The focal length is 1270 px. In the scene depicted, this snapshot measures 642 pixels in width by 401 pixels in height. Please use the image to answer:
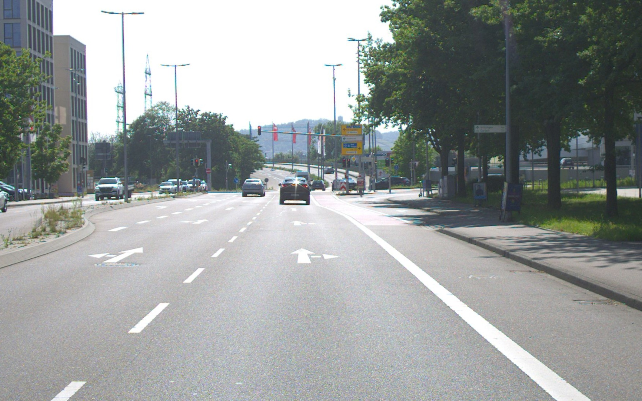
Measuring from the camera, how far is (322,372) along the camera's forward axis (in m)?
10.1

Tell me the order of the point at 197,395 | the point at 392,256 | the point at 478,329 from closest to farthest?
1. the point at 197,395
2. the point at 478,329
3. the point at 392,256

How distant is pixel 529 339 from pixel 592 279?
6.23 m

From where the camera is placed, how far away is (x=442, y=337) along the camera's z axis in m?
12.4

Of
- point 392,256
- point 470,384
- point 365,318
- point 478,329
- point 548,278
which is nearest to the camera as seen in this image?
point 470,384

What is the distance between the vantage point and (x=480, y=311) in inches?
582

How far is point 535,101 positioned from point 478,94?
10286mm

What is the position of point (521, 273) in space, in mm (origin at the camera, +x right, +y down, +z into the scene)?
(3213, 1166, 20360)

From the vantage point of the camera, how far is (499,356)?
1108cm

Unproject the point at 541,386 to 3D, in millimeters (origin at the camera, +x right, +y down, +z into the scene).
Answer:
(1649, 1384, 9487)

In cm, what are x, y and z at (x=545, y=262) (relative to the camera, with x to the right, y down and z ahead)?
(386, 107, 2188)

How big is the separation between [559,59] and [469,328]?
34630mm

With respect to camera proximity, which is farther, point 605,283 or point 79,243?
point 79,243

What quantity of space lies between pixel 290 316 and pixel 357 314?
0.77m

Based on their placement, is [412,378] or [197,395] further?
[412,378]

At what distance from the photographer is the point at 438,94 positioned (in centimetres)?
6000

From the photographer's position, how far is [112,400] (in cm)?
894

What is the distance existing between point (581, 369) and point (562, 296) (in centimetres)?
668

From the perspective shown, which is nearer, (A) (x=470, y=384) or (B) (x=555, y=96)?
(A) (x=470, y=384)

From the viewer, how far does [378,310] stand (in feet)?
49.2

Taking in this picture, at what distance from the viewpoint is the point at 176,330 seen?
12925 millimetres

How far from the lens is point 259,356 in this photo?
11061 millimetres

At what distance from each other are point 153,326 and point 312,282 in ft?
19.0
